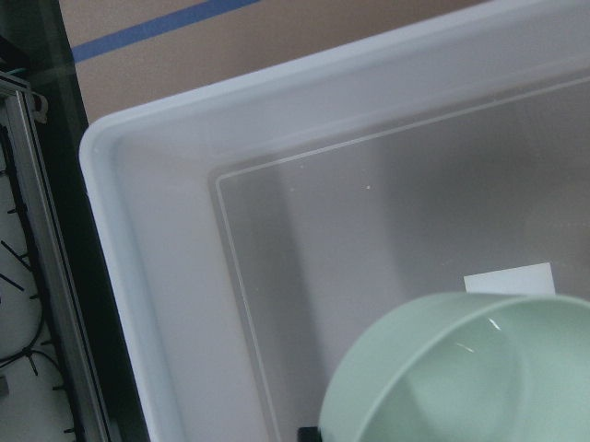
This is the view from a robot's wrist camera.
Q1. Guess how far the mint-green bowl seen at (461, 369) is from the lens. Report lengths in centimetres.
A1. 20 cm

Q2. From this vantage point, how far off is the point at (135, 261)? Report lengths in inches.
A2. 7 in

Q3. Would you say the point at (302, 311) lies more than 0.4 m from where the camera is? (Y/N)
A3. N

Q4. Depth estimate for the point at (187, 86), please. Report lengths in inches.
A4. 10 in

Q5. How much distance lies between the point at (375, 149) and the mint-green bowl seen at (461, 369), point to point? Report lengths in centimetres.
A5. 12 cm

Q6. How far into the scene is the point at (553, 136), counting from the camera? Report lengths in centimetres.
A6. 23 cm

